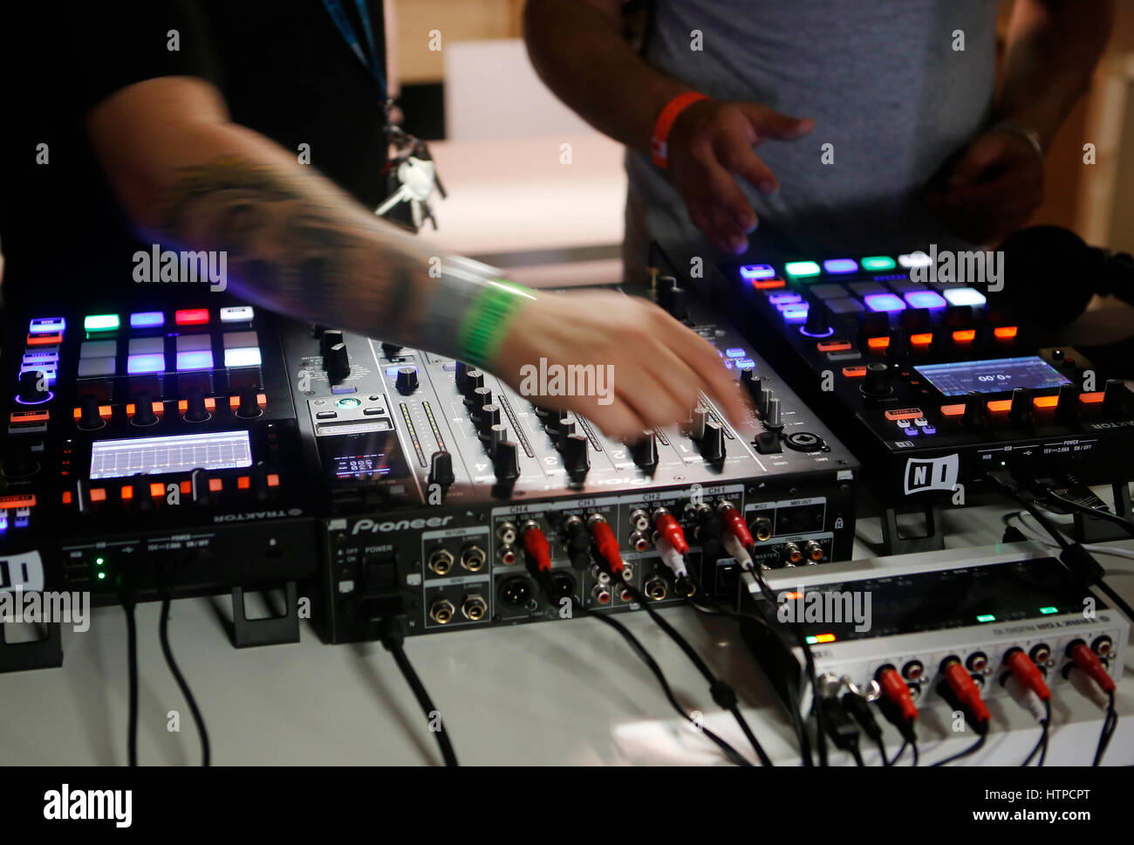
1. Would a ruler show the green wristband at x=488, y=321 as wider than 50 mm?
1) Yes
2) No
2) No
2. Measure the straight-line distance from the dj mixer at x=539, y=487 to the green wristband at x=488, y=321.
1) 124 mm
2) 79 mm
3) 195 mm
1) 124 mm
